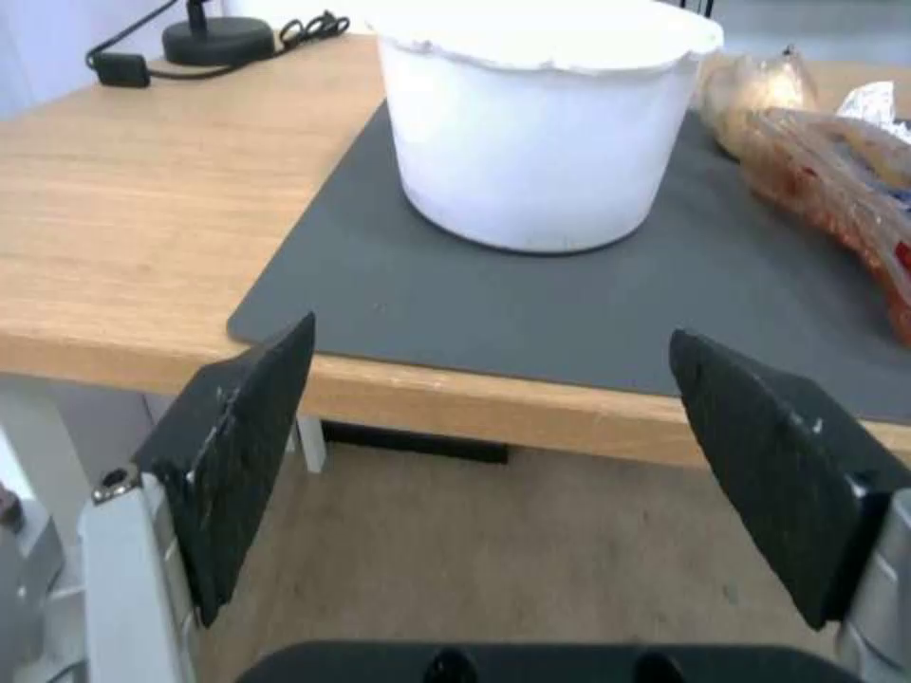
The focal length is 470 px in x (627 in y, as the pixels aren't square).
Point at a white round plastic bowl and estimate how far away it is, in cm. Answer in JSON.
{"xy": [536, 121], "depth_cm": 24.5}
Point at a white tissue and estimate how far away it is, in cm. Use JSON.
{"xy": [871, 102], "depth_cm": 42.6}
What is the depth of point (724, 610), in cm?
95.4
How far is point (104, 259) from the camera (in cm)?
29.5
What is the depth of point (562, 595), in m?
0.973
